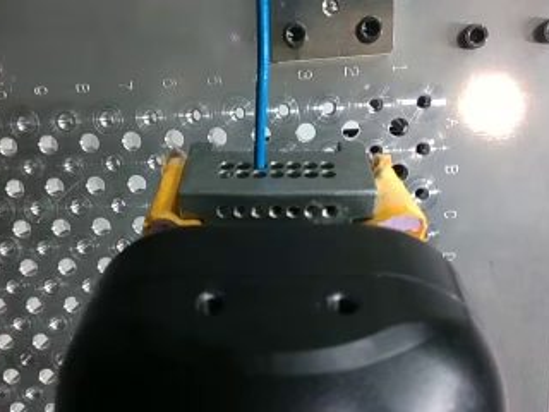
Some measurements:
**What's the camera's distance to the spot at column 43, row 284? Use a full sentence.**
The photo places the spot at column 43, row 284 at a depth of 25.5 cm.

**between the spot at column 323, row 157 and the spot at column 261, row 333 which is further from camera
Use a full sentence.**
Of the pair the spot at column 323, row 157 and the spot at column 261, row 333, the one farther out is the spot at column 323, row 157.

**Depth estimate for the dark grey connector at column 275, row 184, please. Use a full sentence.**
Seen from the camera, the dark grey connector at column 275, row 184 lies at a depth of 11.5 cm.

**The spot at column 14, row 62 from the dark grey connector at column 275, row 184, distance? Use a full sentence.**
The straight-line distance between the spot at column 14, row 62 and the dark grey connector at column 275, row 184 is 17.6 cm.

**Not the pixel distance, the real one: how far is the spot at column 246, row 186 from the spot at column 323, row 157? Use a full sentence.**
The direct distance between the spot at column 246, row 186 and the spot at column 323, row 157 works out to 2.2 cm.

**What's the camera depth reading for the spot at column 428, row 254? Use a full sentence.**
In this image, the depth of the spot at column 428, row 254 is roughly 8.4 cm.

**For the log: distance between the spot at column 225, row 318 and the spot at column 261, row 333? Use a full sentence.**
As the crow flies, the spot at column 225, row 318 to the spot at column 261, row 333 is 0.6 cm.

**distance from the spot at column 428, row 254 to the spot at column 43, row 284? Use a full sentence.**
The direct distance between the spot at column 428, row 254 and the spot at column 43, row 284 works out to 22.4 cm.

